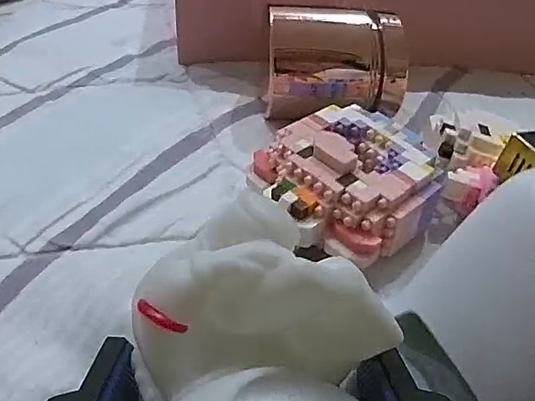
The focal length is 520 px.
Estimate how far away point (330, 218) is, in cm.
13.9
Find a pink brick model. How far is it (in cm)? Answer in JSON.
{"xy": [357, 179], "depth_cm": 14.1}
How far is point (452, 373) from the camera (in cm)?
10.1
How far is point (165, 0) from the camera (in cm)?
29.0
